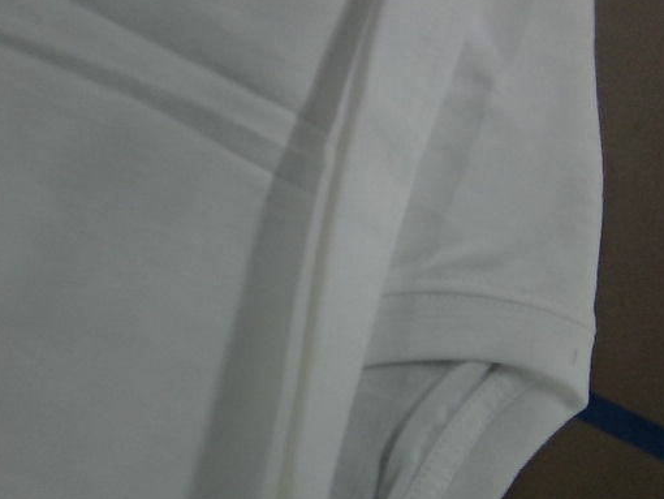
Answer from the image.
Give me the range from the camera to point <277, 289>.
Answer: 17.5 centimeters
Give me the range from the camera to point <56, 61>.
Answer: 17.1 centimeters
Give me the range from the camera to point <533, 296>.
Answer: 19.1 centimeters
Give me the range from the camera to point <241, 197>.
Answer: 17.7 centimeters
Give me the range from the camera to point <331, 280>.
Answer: 17.8 centimeters
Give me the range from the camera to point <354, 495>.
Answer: 17.0 centimeters
